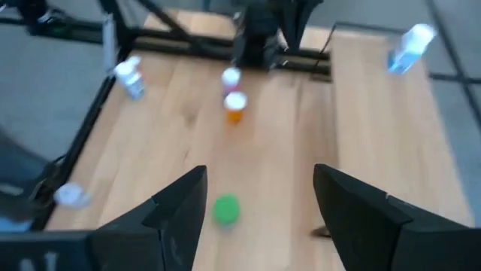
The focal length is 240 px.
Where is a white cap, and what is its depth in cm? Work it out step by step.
Position in the image: (236, 98)
Endpoints: (224, 101), (246, 101)
Size in pixels = 246 - 224 = 22 px
Physical size ~ 5.0 cm
Depth = focal length * physical size / size in pixels = 240 * 5.0 / 22 = 54.5 cm
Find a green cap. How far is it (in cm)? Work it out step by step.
Position in the image: (226, 207)
Endpoints: (226, 193), (226, 223)
Size in pixels = 223 - 193 = 30 px
Physical size ~ 4.8 cm
Depth = focal length * physical size / size in pixels = 240 * 4.8 / 30 = 38.4 cm
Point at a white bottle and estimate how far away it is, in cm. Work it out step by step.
Position in the image: (128, 74)
Endpoints: (126, 60), (132, 97)
Size in pixels = sqrt((132 - 126)**2 + (97 - 60)**2) = 37 px
Physical size ~ 9.1 cm
Depth = focal length * physical size / size in pixels = 240 * 9.1 / 37 = 59.0 cm
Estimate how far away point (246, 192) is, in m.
0.513
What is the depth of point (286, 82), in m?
0.662
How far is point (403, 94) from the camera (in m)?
0.468
